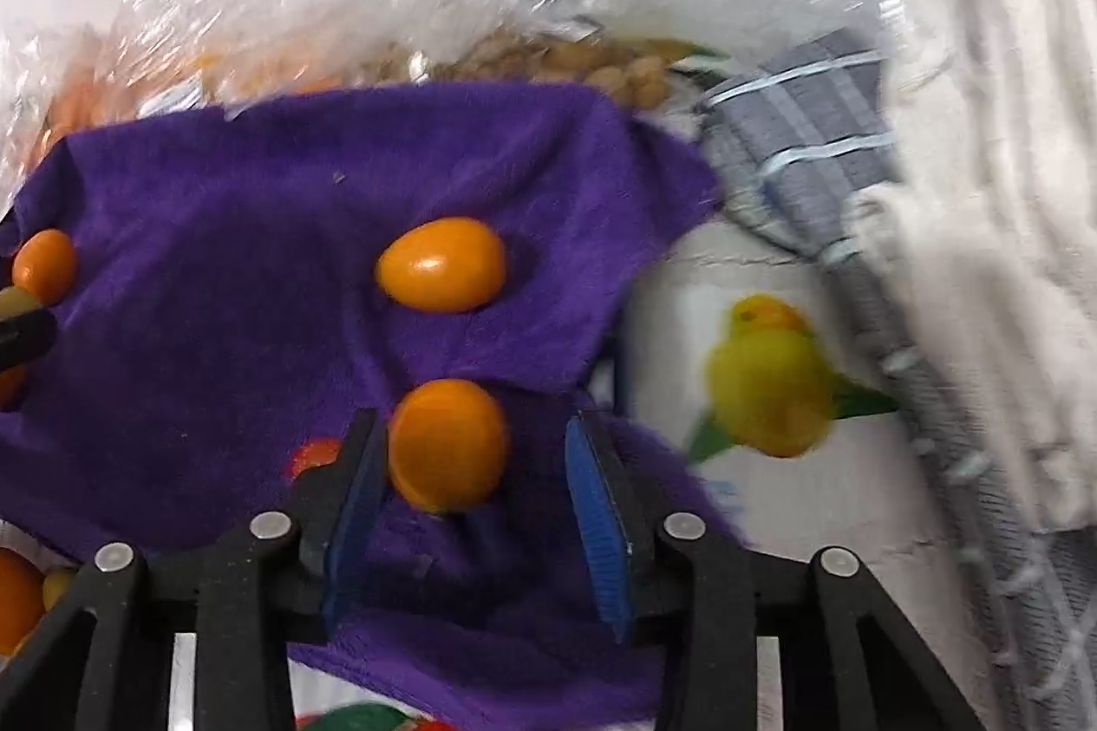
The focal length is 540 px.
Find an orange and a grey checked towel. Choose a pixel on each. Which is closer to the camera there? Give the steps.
Orange: at (448, 433), depth ≈ 13.1 cm
Grey checked towel: at (795, 135), depth ≈ 17.9 cm
Depths: 13.1 < 17.9
Closer: orange
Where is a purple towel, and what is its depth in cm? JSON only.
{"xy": [227, 323], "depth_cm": 19.4}
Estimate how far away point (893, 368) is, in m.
0.130
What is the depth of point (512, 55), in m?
0.236
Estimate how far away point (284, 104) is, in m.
0.230
